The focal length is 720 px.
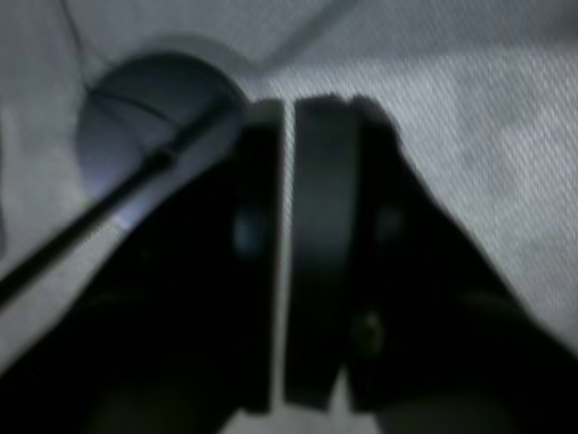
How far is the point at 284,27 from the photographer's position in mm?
267

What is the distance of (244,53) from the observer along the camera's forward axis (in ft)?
0.90

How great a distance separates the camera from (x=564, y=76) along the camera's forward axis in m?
0.24

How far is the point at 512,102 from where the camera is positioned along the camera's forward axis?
9.96 inches

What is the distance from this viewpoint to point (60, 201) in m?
0.33

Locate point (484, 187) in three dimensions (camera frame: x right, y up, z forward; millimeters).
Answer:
(73, 11, 267)

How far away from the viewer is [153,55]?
28.7 cm

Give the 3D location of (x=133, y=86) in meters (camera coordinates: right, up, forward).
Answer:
(-0.063, 0.053, 0.294)

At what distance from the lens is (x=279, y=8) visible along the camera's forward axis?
0.870 feet

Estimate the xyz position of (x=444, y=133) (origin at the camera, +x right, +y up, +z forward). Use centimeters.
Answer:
(5.8, 3.1, 26.4)

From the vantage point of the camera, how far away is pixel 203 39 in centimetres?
27.8

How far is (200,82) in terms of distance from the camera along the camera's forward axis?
285 mm
